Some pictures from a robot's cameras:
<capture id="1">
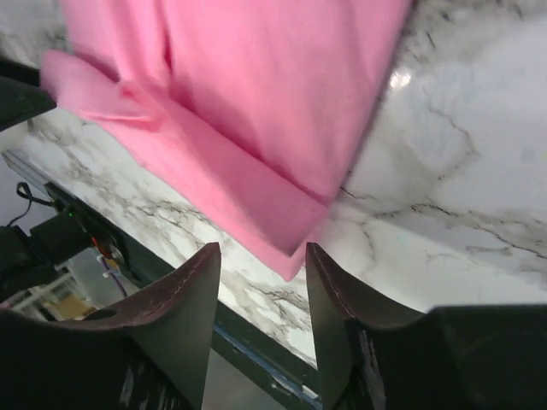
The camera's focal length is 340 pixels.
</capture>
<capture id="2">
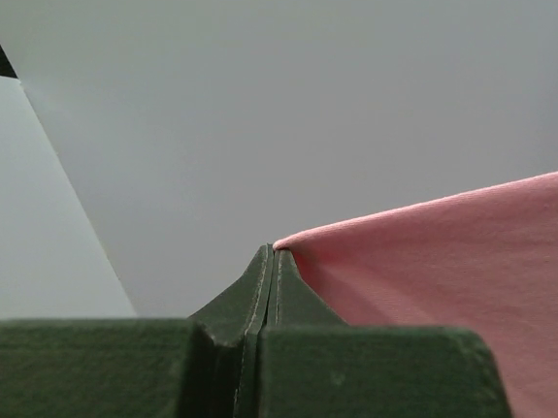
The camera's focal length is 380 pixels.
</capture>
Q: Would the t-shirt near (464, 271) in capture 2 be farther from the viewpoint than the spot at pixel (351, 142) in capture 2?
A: No.
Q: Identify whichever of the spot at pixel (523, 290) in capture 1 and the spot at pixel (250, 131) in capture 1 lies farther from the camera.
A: The spot at pixel (250, 131) in capture 1.
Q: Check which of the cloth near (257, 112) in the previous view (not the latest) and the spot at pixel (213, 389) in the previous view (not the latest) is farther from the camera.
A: The spot at pixel (213, 389) in the previous view (not the latest).
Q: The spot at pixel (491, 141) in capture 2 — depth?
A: 0.788 meters.
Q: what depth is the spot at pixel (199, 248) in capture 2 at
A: 0.800 meters.
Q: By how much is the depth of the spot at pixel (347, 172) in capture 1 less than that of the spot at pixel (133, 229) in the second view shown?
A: 0.630 meters.
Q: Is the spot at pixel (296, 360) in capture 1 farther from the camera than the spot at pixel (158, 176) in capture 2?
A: No.
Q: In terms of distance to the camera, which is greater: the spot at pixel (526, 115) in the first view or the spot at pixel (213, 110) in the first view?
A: The spot at pixel (213, 110) in the first view.
